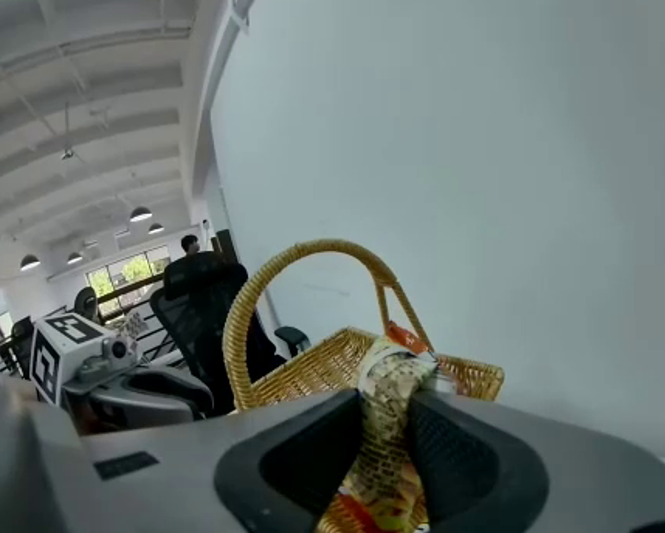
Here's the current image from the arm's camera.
depth of the spot at pixel [439, 293]
(in inches)
15.0 in from the camera.

Next, the distance between the spot at pixel [439, 293] and the spot at pixel [546, 132]. (in inches)
Around 11.7 in, point to point.

At what distance from the camera does the spot at pixel [433, 160] appear? (in inches)
The spot at pixel [433, 160] sits about 12.6 in away.

What's the distance from my viewpoint to the spot at pixel [459, 301]? (in inches)
Around 13.7 in.

What is the distance between the camera and the spot at pixel [546, 132]? (in inches)
Roughly 7.0 in.

I'm wondering how far the spot at pixel [448, 79] is from the spot at pixel [459, 301]. (in inches)
About 13.7 in, straight-line.

If I'm looking through this camera, how far away is the spot at pixel [524, 200]? (in inches)
Roughly 8.8 in from the viewpoint.

